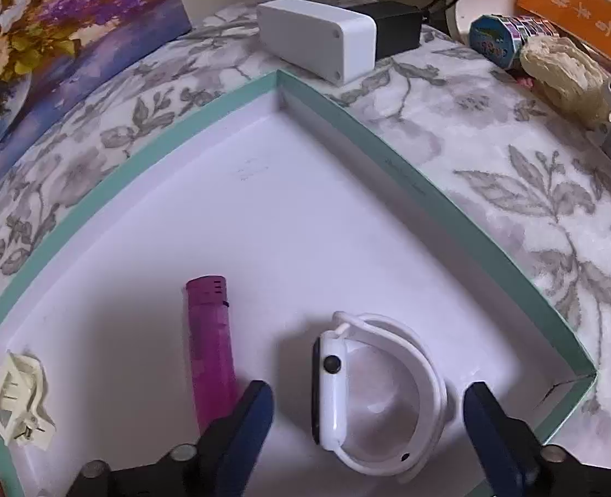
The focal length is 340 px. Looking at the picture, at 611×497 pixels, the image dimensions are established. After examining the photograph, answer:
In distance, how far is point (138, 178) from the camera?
0.189 meters

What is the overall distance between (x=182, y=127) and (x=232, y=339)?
0.420 feet

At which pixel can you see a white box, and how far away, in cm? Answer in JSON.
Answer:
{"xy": [321, 38], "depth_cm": 20.0}

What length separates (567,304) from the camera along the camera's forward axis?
12.2 cm

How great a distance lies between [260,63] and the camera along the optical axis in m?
0.255

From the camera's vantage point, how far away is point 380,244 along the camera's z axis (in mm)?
152

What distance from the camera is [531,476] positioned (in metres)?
0.050

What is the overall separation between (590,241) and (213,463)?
7.75 inches

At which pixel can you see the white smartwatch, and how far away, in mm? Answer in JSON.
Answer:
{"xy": [381, 398], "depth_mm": 120}

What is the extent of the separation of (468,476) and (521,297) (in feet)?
0.247

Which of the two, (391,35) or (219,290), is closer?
(219,290)

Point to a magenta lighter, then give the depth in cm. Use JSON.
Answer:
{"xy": [211, 348], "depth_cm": 13.3}

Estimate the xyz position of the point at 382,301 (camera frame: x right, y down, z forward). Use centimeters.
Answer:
(3.2, 2.2, 13.9)

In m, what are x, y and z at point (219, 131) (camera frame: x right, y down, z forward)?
(-0.056, -0.074, 0.201)

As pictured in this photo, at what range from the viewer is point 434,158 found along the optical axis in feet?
0.573

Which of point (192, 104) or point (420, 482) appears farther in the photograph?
point (192, 104)

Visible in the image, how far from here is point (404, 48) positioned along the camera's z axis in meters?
0.233

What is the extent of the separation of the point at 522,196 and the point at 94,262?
0.837 feet

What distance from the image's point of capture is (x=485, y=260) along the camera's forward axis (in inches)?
4.71

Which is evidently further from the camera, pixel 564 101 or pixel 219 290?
pixel 564 101
